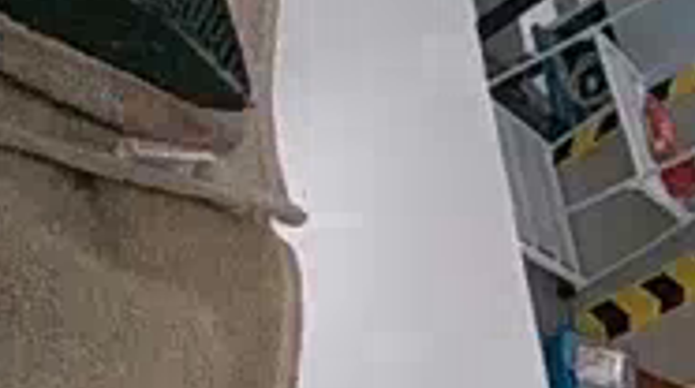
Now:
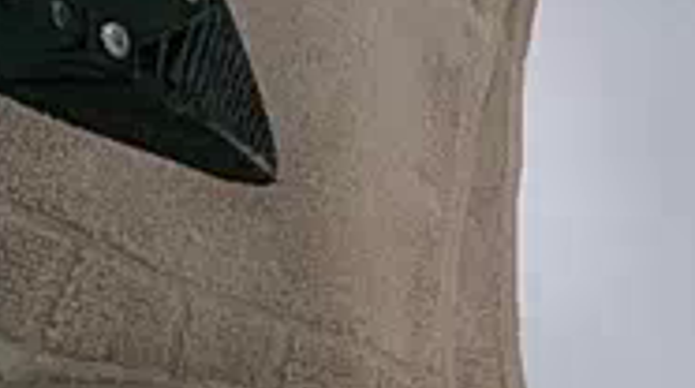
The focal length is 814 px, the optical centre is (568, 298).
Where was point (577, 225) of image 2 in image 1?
[330, 91]
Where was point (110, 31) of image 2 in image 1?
moved
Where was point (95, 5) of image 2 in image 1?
moved
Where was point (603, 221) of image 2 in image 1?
[354, 96]
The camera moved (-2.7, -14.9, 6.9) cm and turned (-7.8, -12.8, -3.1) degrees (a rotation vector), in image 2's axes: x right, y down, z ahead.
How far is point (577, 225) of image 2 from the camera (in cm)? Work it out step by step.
Match in image 1: (330, 91)
Lens distortion: small
Corrected for the turn = (330, 91) rotated by (7.8, 12.8, 3.1) degrees = (527, -30)
Disparity in y = -30 - 225 = -255 px
Pixels from centre = -30 - 298 = -328 px
Depth = (focal length * move down - pixels from centre * move ahead) / disparity = (814 * (-14.9) - (-328) * 6.9) / (-255) = (-12128.6 - (-2263.2)) / (-255) = -9865.4 / (-255) = 38.7 cm
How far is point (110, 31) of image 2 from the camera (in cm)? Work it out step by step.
Match in image 1: it moved, so can't triangulate
Estimated depth: about 13.5 cm
